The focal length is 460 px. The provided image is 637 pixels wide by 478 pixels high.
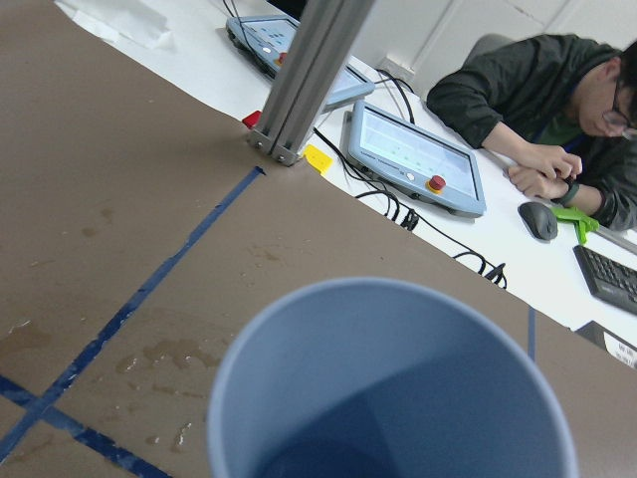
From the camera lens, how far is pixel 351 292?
0.178 meters

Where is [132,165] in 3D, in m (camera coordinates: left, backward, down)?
(0.195, -0.480, -0.075)

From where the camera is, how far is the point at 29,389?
0.309 m

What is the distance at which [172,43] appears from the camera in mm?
863

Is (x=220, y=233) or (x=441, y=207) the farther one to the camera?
(x=441, y=207)

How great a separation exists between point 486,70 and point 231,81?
65.5 centimetres

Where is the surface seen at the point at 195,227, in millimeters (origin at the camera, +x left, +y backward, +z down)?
(124, -462, -10)

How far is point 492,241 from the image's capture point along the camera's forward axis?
88.2 centimetres

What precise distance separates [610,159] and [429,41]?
1.364m

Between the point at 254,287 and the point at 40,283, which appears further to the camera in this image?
the point at 254,287

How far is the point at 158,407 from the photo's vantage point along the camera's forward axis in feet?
1.103

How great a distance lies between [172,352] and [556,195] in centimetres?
99.6

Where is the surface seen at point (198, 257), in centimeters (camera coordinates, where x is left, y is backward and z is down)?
(11.6, -44.0, 1.9)

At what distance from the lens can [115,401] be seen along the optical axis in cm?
32.6

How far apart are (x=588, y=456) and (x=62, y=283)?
540mm

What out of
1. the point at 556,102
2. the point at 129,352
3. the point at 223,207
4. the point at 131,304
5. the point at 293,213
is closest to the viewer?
the point at 129,352

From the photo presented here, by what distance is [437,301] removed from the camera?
0.179 m

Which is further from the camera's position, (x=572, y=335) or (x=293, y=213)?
(x=572, y=335)

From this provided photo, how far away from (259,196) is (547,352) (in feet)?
1.317

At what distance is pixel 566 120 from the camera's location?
3.911ft

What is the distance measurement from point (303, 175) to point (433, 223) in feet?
1.116

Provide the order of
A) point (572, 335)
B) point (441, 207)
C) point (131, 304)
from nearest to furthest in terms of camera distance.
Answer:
point (131, 304) → point (572, 335) → point (441, 207)

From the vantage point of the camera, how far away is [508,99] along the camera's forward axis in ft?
3.890
